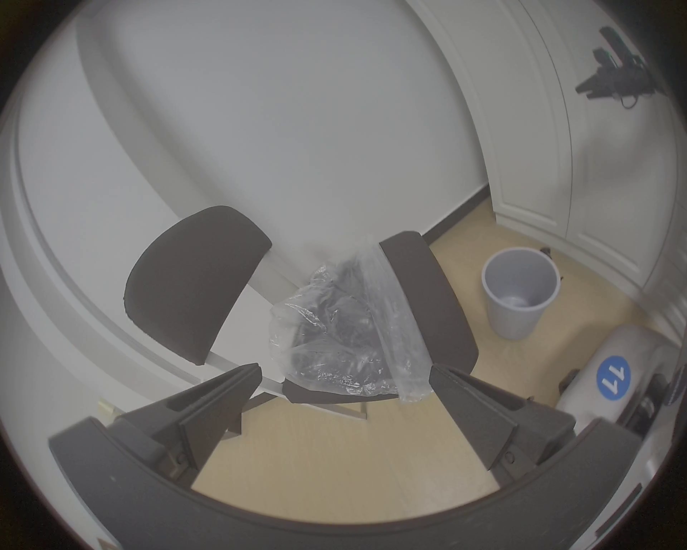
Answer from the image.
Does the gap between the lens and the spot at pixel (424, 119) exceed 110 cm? No.
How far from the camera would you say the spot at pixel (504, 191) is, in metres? 0.621 m.
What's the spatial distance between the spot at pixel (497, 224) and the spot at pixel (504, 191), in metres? 0.246 m.
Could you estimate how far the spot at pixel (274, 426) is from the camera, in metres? 0.733 m.
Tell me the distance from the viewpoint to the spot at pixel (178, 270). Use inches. 10.5 in.
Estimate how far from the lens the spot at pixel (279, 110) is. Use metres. 0.516 m.
